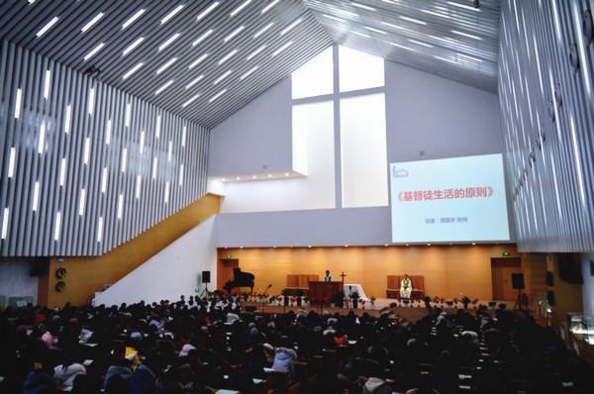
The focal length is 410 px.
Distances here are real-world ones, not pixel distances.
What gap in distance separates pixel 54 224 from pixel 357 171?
488 inches

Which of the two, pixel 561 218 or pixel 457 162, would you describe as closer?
pixel 561 218

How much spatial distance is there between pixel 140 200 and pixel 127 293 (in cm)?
354

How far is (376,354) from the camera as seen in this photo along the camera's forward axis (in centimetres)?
584

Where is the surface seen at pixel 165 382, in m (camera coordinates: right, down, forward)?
(-1.35, 1.90, 4.22)

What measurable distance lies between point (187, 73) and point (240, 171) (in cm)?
528

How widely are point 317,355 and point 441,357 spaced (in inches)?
79.6

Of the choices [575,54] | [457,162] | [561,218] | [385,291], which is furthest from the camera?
[385,291]

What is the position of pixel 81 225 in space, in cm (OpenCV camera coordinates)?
(-711, 93, 1359)

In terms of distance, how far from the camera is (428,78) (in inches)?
671

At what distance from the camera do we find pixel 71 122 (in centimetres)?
1320

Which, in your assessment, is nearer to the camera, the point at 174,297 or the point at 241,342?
the point at 241,342

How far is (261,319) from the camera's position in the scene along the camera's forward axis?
9250 mm

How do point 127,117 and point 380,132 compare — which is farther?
point 380,132

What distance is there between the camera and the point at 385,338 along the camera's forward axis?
22.9ft

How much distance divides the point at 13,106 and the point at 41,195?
263cm

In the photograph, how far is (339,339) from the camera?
7.55 m

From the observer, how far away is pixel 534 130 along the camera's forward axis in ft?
23.5

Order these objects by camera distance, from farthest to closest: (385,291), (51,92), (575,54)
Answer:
1. (385,291)
2. (51,92)
3. (575,54)

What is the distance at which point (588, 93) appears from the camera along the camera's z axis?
367 centimetres

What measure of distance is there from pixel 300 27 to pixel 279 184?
23.8 feet

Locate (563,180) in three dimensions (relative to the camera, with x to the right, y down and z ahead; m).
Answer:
(3.41, -0.21, 5.26)

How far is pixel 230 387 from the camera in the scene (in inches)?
186
